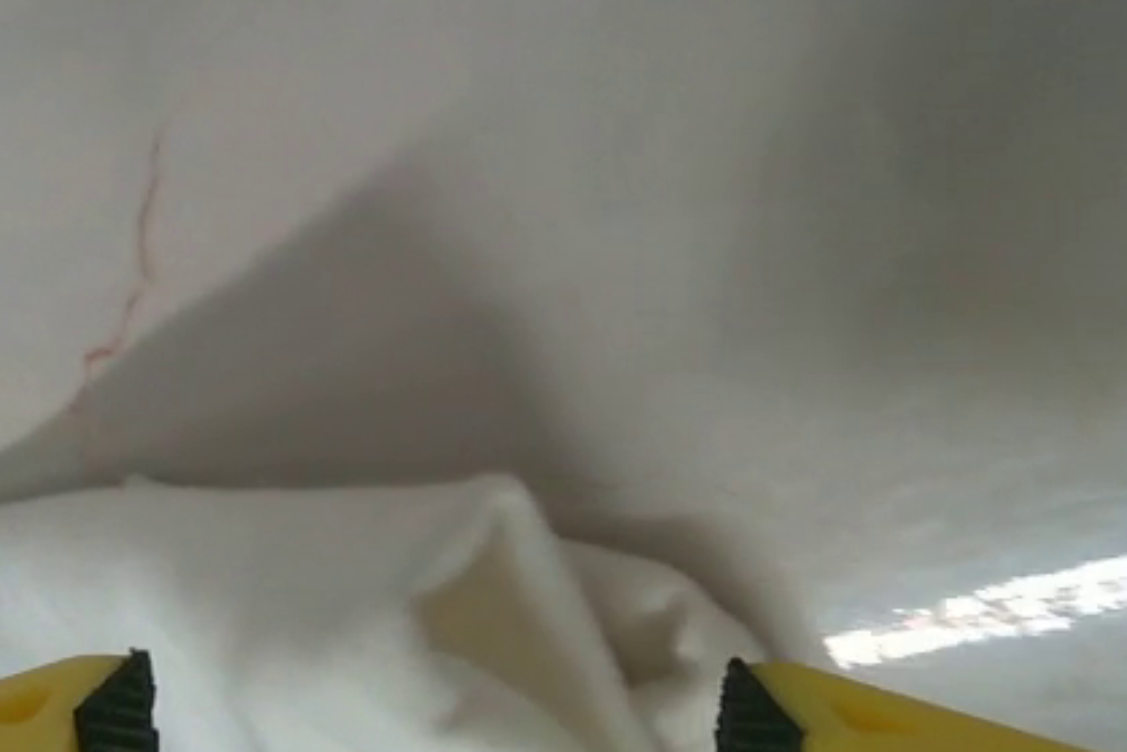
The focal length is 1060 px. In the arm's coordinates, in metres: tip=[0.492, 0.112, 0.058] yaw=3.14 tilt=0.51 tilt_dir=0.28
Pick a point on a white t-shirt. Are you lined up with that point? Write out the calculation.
White t-shirt: pixel (324, 656)
Going straight down, the gripper lands at: (597, 458)
Error right in the picture ≈ -0.026 m
Error up in the picture ≈ -0.029 m
Picture right, in the arm's axes = (cos(yaw), sin(yaw)) = (cos(3.14), sin(3.14)) = (-1.000, 0.002)
Picture up, in the arm's axes = (-sin(yaw), cos(yaw)) = (-0.002, -1.000)
Move = error right * picture right + error up * picture up = -0.026 * (-1.000, 0.002) + (-0.029) * (-0.002, -1.000) = (0.026, 0.029) m
Target = tip + move = (0.492, 0.112) + (0.026, 0.029) = (0.518, 0.141) m
Distance to move = sqrt(0.026^2 + 0.029^2) = 0.039 m
Lined up (within 0.02 m)? 0.039 >= 0.02, so no
